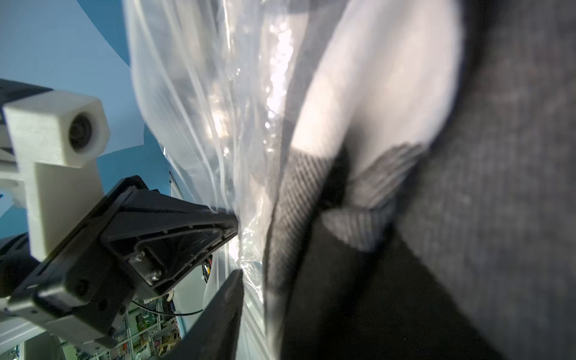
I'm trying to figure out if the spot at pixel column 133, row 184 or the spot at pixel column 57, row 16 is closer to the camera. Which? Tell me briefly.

The spot at pixel column 133, row 184, it seems.

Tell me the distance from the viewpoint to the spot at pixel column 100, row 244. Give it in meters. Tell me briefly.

About 0.121 m from the camera.

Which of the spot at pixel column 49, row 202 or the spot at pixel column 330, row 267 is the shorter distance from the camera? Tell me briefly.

The spot at pixel column 330, row 267.

